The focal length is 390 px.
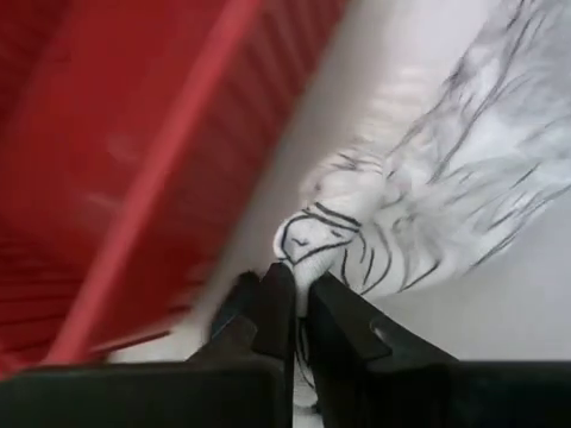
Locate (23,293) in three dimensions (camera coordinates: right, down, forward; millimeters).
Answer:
(-242, 73, 338)

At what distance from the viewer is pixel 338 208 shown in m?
0.115

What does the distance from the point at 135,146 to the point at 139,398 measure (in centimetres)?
46.8

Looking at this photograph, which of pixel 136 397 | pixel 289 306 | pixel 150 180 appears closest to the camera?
pixel 136 397

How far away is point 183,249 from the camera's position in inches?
12.69

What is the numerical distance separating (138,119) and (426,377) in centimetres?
48.7

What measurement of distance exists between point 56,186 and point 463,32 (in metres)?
0.514

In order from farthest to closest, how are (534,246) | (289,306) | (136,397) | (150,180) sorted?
(534,246)
(150,180)
(289,306)
(136,397)

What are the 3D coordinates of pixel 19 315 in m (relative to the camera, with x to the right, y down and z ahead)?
(-0.220, 0.084, 0.303)

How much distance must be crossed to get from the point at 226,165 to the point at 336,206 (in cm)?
22.4

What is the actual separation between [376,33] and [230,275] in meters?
0.327

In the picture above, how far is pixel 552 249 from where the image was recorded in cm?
37.8

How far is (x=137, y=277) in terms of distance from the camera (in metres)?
0.260

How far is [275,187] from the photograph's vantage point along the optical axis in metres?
0.454

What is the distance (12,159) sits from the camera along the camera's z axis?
502 mm

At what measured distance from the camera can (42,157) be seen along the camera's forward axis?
0.490 meters

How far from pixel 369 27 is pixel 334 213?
1.353ft

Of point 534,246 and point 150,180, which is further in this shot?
point 534,246

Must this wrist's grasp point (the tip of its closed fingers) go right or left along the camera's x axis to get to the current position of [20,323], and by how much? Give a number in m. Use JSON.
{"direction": "left", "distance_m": 0.216}

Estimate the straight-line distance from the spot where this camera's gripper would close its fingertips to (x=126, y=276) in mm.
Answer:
171

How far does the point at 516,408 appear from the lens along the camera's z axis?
1.45 inches

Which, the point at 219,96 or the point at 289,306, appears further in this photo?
the point at 219,96

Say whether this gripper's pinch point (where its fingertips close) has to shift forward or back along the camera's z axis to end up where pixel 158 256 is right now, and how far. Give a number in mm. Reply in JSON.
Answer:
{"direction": "forward", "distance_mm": 167}

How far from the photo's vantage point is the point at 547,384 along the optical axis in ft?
0.118

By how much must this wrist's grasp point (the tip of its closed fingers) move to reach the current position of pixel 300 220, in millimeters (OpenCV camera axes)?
(1, -18, 4)

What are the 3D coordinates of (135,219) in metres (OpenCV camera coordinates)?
(-0.093, 0.003, 0.232)

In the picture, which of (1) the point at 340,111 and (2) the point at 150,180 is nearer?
(2) the point at 150,180
